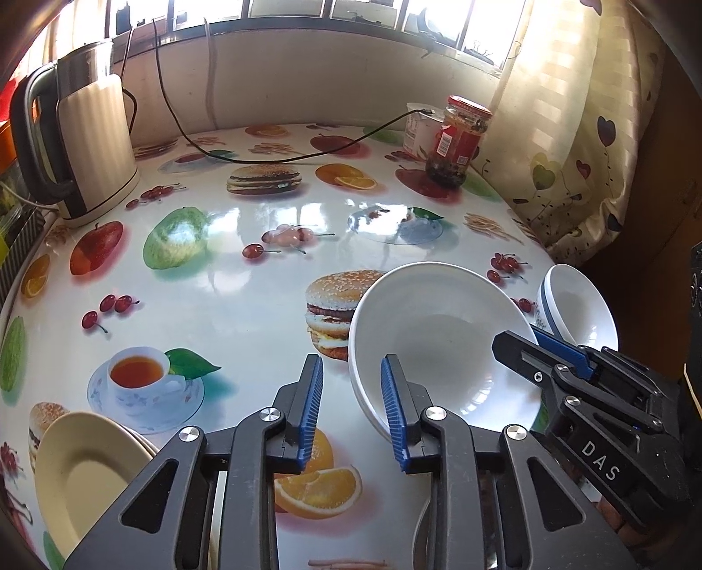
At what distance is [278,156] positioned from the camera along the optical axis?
1.125ft

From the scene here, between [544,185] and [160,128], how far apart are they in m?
0.742

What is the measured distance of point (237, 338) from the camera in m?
0.179

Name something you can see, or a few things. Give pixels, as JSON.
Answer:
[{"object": "heart-patterned curtain", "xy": [571, 154]}, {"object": "cream round plate", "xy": [84, 474]}]

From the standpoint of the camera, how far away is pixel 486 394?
0.442 feet

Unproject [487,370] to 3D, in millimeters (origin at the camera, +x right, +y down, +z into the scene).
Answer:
(83, 46, 142)

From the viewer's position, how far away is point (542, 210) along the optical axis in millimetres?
434

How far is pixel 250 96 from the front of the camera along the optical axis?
1.204 feet

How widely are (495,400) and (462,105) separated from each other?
0.343 metres

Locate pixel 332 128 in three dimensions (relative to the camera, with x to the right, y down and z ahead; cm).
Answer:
(-3.1, -31.3, 44.0)

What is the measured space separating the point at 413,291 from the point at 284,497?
0.144 m

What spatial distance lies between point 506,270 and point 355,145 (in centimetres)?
30.9

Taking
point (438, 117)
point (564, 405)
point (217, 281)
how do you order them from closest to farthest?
point (564, 405), point (217, 281), point (438, 117)

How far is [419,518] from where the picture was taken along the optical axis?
12.3 centimetres

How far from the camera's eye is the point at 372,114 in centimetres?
45.3

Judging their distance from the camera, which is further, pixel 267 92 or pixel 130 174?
pixel 267 92

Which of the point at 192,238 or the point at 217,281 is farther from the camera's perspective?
the point at 192,238

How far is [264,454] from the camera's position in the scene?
6.2 centimetres
